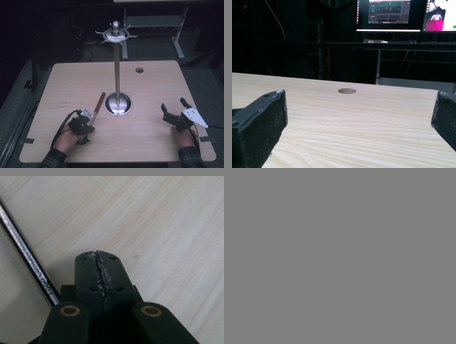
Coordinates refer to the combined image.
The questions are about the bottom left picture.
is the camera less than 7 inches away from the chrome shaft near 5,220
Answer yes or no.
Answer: Yes
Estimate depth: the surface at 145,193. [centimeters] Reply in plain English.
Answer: In this image, the depth of the surface at 145,193 is roughly 13.1 centimeters.
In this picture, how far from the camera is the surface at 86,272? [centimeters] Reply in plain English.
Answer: The surface at 86,272 is at a depth of 8.7 centimeters.
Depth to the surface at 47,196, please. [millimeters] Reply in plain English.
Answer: The surface at 47,196 has a depth from the camera of 118 millimeters.
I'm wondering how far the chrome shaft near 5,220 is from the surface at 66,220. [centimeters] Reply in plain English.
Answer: Between the surface at 66,220 and the chrome shaft near 5,220, the distance is 2.9 centimeters.
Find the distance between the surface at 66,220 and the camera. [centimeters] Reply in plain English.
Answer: Measured from the camera, the surface at 66,220 is 11.8 centimeters away.
